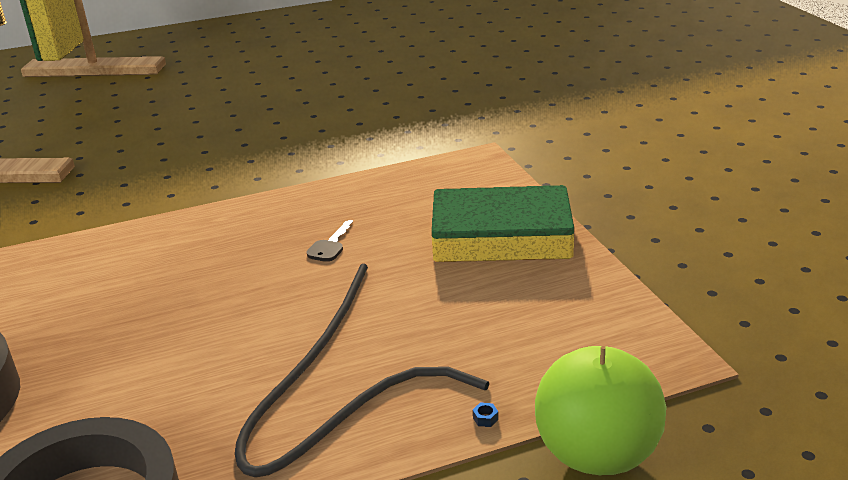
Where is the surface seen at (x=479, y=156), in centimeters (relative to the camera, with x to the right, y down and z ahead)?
(4.9, -7.4, 82.4)

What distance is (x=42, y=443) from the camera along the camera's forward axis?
0.504 m

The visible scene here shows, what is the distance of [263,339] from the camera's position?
2.009 feet

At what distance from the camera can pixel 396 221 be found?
2.410 ft

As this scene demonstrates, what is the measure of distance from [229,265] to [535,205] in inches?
9.13

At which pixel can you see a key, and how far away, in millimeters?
(329, 246), 702 millimeters

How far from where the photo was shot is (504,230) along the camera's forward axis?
663mm

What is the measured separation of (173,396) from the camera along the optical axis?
0.568m

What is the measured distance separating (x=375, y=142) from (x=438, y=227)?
0.723 feet

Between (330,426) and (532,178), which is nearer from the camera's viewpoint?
(330,426)

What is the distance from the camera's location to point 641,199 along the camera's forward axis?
2.457ft

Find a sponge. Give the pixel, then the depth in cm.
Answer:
(502, 224), 66.9 cm

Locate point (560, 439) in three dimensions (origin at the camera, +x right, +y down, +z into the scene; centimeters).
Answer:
(6.9, 10.1, 47.0)

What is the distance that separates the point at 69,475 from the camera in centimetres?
51.6

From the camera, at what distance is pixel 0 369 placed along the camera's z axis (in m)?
0.550

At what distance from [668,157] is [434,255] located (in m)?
0.258

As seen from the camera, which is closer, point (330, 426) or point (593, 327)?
point (330, 426)

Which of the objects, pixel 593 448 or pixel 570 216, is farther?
pixel 570 216

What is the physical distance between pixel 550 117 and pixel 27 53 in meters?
0.664
